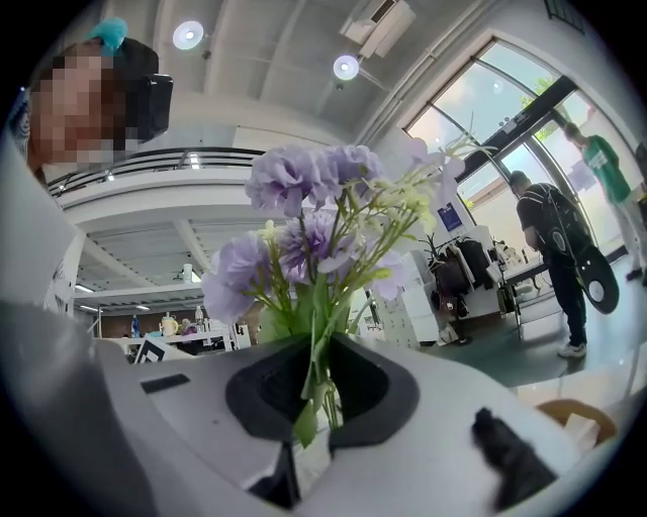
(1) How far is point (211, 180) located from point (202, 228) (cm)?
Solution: Somewhere around 94.6 cm.
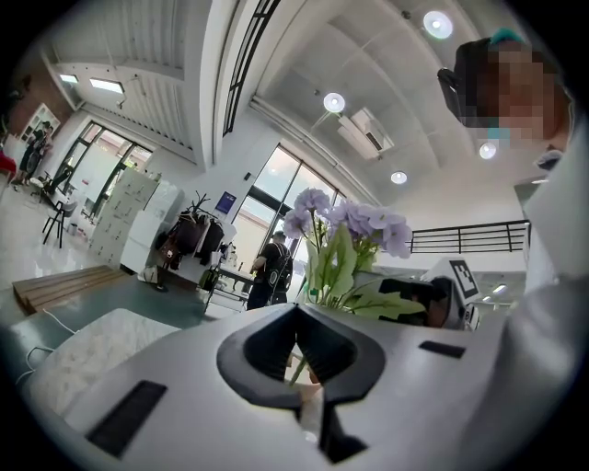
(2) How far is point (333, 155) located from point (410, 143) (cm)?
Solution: Somewhere around 276.0 cm.
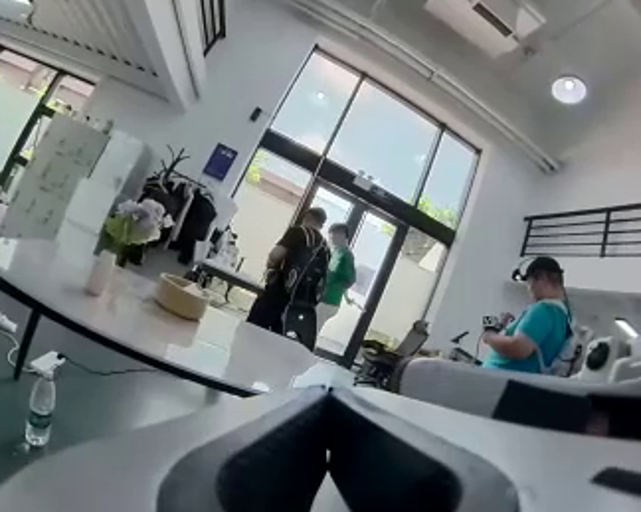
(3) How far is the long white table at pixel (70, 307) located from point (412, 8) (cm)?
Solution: Somewhere around 575.1 cm.
